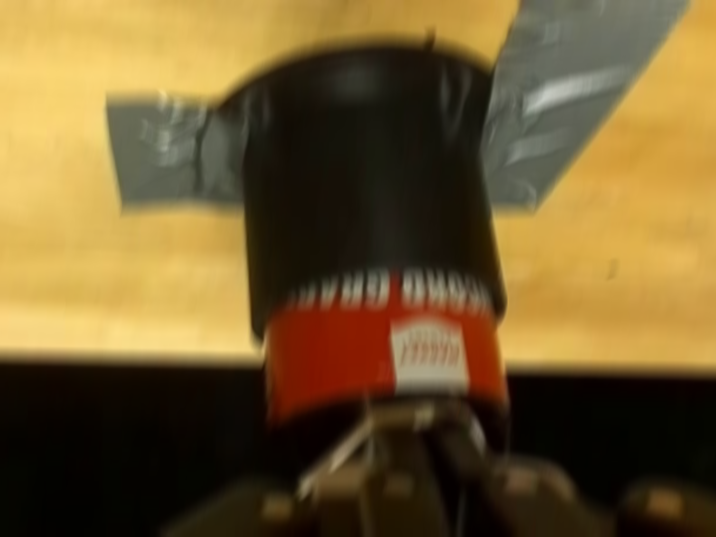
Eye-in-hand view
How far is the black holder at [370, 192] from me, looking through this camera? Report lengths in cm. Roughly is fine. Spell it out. Twenty-five centimetres
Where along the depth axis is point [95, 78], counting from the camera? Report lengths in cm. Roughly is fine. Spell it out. Twenty-six centimetres
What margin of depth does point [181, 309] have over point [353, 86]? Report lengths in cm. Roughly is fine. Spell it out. Seventeen centimetres
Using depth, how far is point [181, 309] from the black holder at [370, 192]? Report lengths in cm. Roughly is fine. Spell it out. Twenty centimetres
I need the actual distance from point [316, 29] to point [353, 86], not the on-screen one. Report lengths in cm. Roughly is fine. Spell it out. Two centimetres
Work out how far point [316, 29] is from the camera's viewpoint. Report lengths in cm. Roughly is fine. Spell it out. Twenty-five centimetres
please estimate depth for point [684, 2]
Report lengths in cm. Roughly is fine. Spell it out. Twenty-six centimetres
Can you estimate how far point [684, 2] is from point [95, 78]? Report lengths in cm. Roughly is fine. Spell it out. Seventeen centimetres
